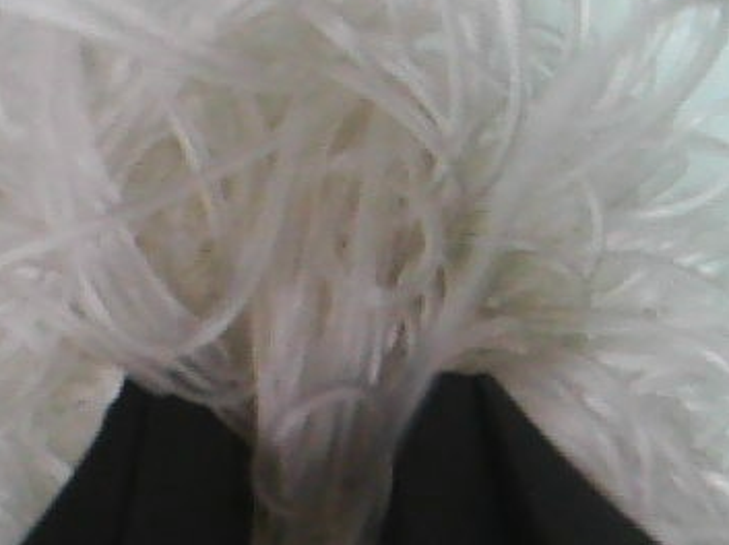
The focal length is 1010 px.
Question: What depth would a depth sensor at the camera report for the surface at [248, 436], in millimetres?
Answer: 107 millimeters, roughly.

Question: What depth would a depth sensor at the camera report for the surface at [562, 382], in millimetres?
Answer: 129 millimeters, roughly.

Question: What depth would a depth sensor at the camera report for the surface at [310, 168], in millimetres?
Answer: 112 millimeters, roughly.

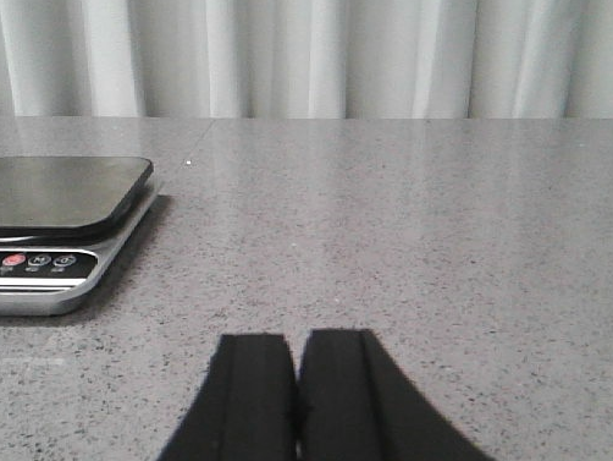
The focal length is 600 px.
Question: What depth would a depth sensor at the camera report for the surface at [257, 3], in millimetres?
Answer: 739 millimeters, roughly.

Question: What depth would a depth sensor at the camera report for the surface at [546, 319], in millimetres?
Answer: 334 millimeters, roughly.

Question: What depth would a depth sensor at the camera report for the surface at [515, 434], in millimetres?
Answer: 252 millimeters, roughly.

